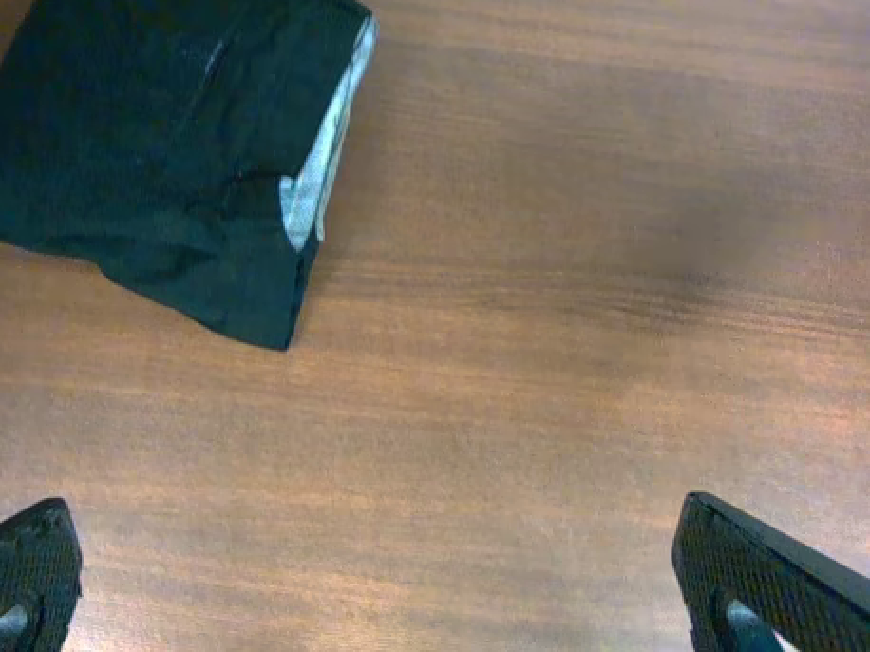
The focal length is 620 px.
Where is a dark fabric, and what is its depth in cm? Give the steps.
Position in the image: (162, 92)
Endpoints: (9, 53), (303, 161)
Apparent size = √((303 − 9)² + (161 − 53)²) = 313 px
Physical size ≈ 23.6 cm
Distance from the camera = focal length × physical size ÷ apparent size = 620 × 23.6 ÷ 313 = 46.7 cm
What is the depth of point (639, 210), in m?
0.574
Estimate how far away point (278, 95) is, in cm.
47.8
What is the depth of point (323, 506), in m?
0.473
